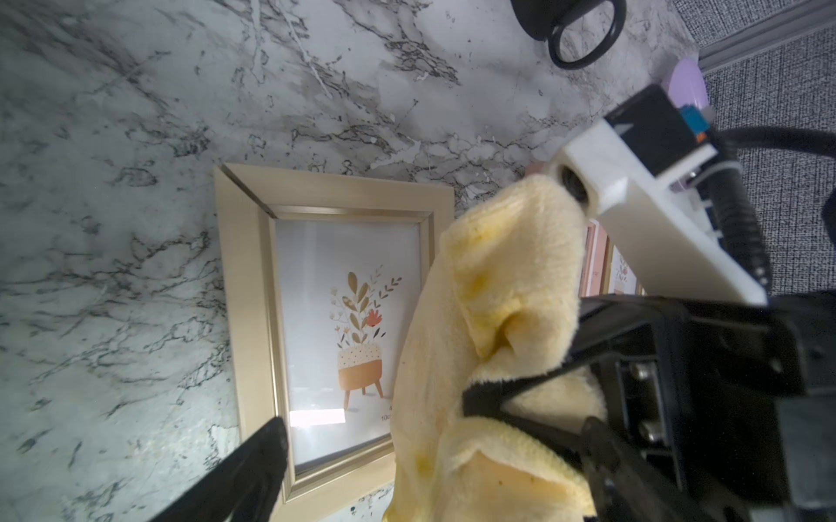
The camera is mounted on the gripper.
The distance from the camera to the soft pale yellow fabric cloth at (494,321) is 0.102 m.
With respect to the gripper tips, the lateral displacement of the soft pale yellow fabric cloth is 0.025 m to the right.
In the wrist view, the vertical jog that puts the tool tip in line with the soft pale yellow fabric cloth is 0.025 m up.
